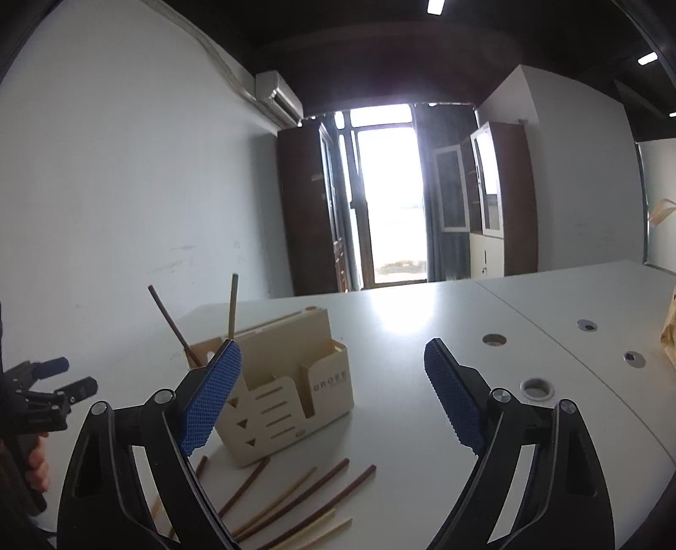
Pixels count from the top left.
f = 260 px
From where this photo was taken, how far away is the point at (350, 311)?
In camera coordinates, the point at (350, 311) has a depth of 0.82 m.

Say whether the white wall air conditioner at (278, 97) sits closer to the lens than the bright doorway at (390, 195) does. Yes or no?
yes

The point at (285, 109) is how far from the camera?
In this image, the depth of the point at (285, 109) is roughly 2.16 m.

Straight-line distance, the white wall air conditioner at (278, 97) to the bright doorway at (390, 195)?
The actual distance between the white wall air conditioner at (278, 97) and the bright doorway at (390, 195) is close to 1.91 m.

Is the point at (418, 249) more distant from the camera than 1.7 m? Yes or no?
yes

